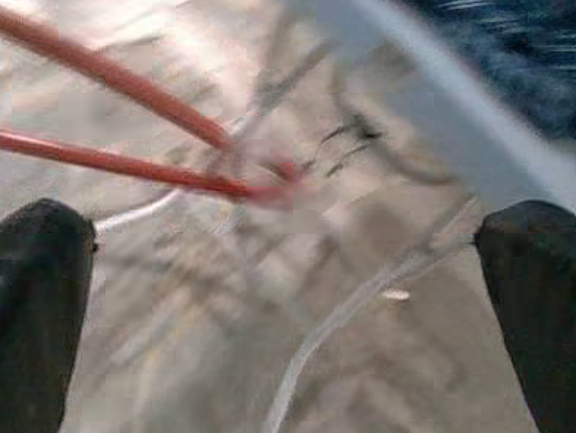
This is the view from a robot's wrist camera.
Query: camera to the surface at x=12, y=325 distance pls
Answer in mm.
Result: Approximately 64 mm.
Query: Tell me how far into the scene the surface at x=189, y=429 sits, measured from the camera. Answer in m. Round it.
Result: Its depth is about 0.94 m.
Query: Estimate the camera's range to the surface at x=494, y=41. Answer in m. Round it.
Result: The surface at x=494, y=41 sits about 0.42 m away.
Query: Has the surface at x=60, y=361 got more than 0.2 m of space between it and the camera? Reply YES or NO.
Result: NO
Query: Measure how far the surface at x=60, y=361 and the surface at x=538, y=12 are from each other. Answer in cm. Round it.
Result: Estimated: 43 cm.
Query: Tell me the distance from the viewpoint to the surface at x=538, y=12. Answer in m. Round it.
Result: Around 0.42 m.
